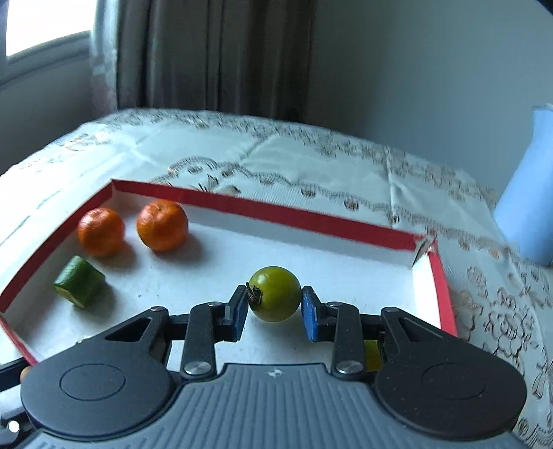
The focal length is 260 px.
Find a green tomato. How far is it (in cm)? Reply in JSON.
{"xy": [275, 294], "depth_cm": 12.7}
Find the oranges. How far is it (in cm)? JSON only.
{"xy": [162, 225], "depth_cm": 19.0}
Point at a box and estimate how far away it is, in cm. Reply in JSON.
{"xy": [346, 226], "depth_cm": 21.2}
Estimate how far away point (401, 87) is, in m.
0.809
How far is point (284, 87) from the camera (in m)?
1.065
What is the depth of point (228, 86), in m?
0.813
